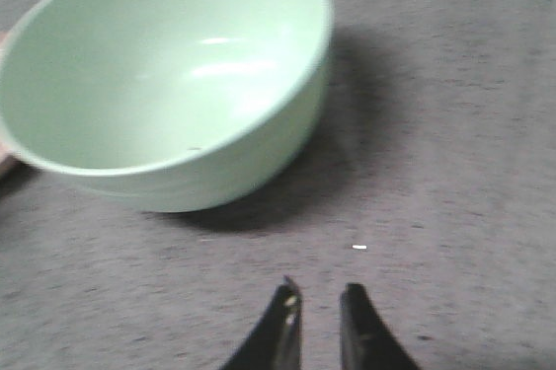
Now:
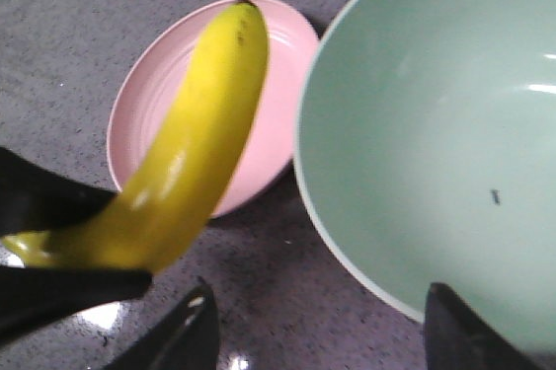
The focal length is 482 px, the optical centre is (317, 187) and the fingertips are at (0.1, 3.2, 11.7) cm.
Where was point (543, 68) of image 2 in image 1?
[210, 50]
